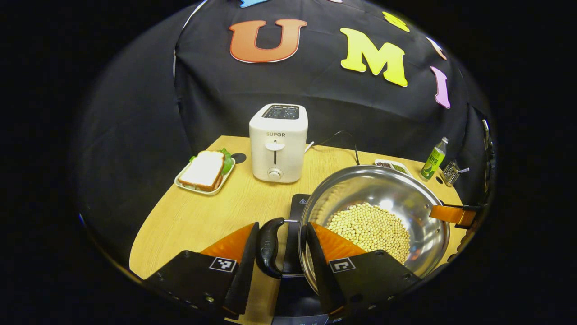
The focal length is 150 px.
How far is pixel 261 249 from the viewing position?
0.10m

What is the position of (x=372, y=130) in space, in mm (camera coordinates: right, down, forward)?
(373, -171, 533)

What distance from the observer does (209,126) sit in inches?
22.22

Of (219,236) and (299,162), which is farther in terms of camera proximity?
(299,162)

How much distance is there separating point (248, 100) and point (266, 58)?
0.22 meters

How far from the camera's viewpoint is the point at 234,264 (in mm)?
62

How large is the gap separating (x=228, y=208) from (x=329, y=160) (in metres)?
0.32

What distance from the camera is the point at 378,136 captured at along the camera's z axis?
1.765ft

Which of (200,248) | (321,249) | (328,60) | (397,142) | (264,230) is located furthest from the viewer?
(397,142)

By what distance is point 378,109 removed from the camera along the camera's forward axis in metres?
0.48

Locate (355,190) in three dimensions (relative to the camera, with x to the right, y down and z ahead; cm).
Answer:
(11.7, 4.9, 22.1)

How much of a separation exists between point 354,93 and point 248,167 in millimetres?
518

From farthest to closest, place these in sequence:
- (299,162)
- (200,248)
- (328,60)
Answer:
(328,60), (299,162), (200,248)

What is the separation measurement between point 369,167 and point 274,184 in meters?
0.20

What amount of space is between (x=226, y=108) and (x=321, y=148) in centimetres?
42.8

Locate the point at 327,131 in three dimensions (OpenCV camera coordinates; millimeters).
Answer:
(175, -163, 573)

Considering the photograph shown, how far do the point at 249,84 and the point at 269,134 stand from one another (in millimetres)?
381

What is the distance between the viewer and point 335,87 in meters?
0.47

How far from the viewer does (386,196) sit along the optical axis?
0.22m

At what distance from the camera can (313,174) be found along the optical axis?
0.36 meters

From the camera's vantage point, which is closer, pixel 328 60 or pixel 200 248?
pixel 200 248

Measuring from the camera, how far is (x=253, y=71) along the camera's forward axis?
1.424 ft

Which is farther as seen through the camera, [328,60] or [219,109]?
[219,109]
